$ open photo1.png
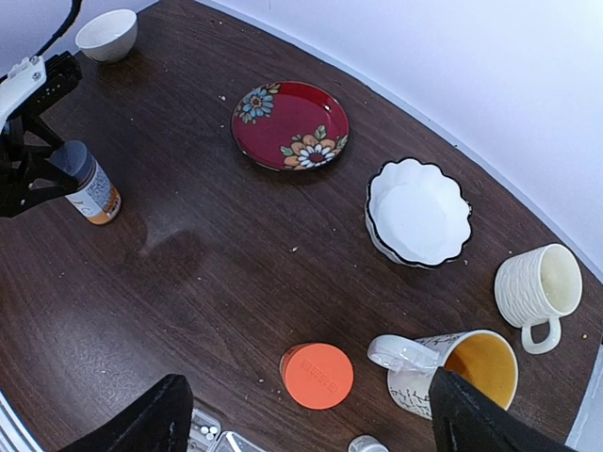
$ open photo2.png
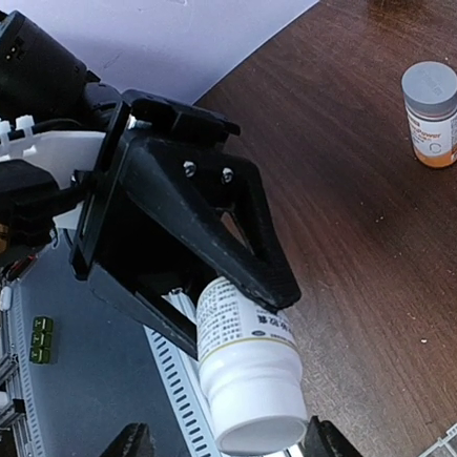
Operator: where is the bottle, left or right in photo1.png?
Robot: left
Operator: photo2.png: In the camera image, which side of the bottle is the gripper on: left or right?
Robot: left
